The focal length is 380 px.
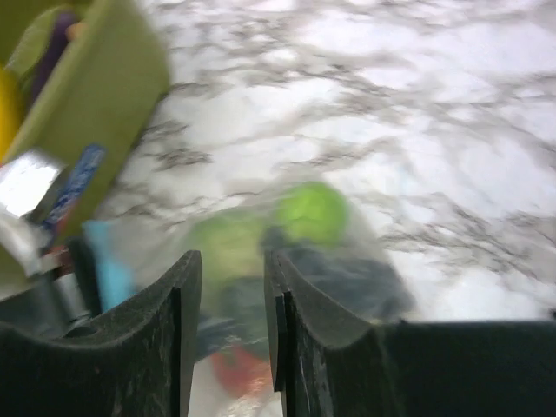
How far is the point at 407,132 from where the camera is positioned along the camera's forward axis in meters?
0.402

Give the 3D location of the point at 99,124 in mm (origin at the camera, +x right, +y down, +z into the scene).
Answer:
(-173, -81, 353)

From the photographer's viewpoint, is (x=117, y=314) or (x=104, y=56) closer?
(x=117, y=314)

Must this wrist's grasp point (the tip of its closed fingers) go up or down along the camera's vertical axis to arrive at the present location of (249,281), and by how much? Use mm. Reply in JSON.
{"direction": "down", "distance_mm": 39}

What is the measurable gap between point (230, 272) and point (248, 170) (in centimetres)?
14.7

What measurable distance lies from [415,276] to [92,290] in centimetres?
29.0

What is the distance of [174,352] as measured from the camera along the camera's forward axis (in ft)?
0.266

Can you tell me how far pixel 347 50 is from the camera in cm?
43.3

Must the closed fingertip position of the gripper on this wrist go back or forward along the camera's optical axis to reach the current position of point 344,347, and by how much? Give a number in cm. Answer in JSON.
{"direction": "back", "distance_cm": 10.7}

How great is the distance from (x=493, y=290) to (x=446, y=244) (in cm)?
5.7

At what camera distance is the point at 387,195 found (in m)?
0.392

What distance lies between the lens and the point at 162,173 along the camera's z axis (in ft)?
1.438

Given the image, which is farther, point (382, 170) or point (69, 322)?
point (382, 170)

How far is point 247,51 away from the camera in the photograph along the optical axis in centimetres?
45.4

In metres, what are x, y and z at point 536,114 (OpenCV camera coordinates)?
(0.253, -0.093, 0.386)

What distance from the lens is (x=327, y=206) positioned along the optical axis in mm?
330

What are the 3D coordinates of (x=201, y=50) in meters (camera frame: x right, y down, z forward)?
(-0.095, -0.197, 0.465)

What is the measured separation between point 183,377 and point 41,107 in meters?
0.275

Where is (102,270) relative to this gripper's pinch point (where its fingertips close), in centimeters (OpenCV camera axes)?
(-8.5, 1.7, 6.4)

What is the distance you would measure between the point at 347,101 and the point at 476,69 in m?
0.133

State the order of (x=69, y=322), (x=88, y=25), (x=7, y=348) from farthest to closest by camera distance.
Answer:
(x=88, y=25) → (x=69, y=322) → (x=7, y=348)

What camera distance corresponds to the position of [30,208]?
8.60 inches

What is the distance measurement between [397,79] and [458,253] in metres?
0.193

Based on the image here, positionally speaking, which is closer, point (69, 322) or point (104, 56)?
point (69, 322)

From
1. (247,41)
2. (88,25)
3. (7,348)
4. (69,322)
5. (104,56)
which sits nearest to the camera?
(7,348)

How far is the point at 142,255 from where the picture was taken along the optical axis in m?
0.421

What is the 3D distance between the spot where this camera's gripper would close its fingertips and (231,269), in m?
0.167
